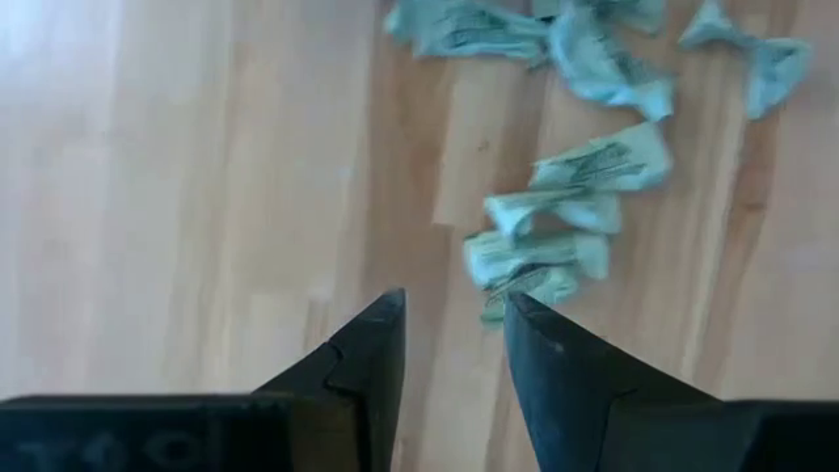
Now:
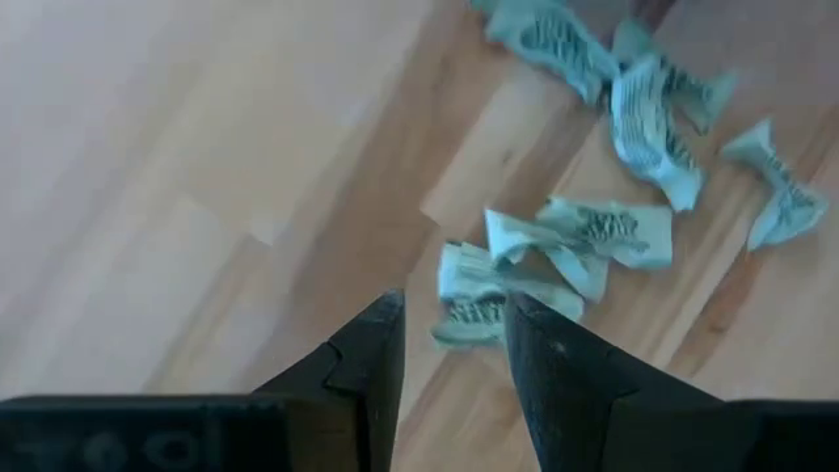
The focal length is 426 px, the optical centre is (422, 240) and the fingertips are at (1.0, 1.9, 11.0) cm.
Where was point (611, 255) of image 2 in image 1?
[614, 187]
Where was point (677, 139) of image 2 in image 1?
[628, 57]
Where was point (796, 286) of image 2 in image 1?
[818, 131]
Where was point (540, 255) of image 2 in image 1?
[548, 215]
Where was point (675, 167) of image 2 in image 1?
[634, 86]
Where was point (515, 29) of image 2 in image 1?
[440, 40]
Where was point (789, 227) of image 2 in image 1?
[782, 82]
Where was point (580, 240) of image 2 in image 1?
[579, 187]
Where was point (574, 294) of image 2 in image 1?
[594, 236]
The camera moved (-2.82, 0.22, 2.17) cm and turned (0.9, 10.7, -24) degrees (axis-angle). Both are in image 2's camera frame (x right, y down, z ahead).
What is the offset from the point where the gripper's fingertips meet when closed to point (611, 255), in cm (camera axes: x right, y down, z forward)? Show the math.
Match in image 1: (614, 187)
Lens distortion: small
With the camera's turn undone = (614, 187) rotated by (-0.9, -10.7, 24) degrees = (530, 258)
Shift in x = 530 − 611 = -81 px
Pixels from centre = 530 − 422 = 108 px
Depth = (focal length × move right − pixels from centre × move ahead) / shift = (426 × (-2.82) − 108 × 2.17) / (-81) = (-1201.32 − 234.36) / (-81) = -1435.68 / (-81) = 17.7 cm
Right of the camera = (x − centre x) × depth / focal length = (611 − 422) × 17.7 / 426 = 7.9 cm
Down from the camera = (y − centre y) × depth / focal length = (255 − 240) × 17.7 / 426 = 0.6 cm
Offset = (right, down, depth) − fingertips = (7.9, 0.6, 17.7) − (1.0, 1.9, 11.0) = (6.9, -1.3, 6.7) cm
If I closed now, would that point be between the fingertips? no
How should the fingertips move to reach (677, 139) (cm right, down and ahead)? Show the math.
Match in image 1: (628, 57)
Lens distortion: small
With the camera's turn undone = (628, 57) rotated by (-0.9, -10.7, 24) degrees = (587, 154)
Shift in x = 587 − 677 = -90 px
Pixels from centre = 587 − 422 = 165 px
Depth = (focal length × move right − pixels from centre × move ahead) / shift = (426 × (-2.82) − 165 × 2.17) / (-90) = (-1201.32 − 358.05) / (-90) = -1559.37 / (-90) = 17.3 cm
Right of the camera = (x − centre x) × depth / focal length = (677 − 422) × 17.3 / 426 = 10.4 cm
Down from the camera = (y − centre y) × depth / focal length = (139 − 240) × 17.3 / 426 = -4.1 cm
Offset = (right, down, depth) − fingertips = (10.4, -4.1, 17.3) − (1.0, 1.9, 11.0) = (9.4, -6.0, 6.3) cm
If I closed now, would that point be between the fingertips? no
